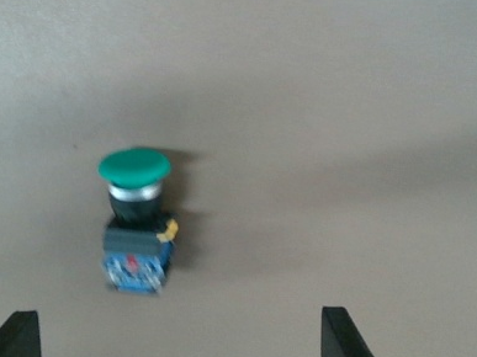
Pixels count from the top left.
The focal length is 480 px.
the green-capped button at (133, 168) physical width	4cm
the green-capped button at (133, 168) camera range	26cm
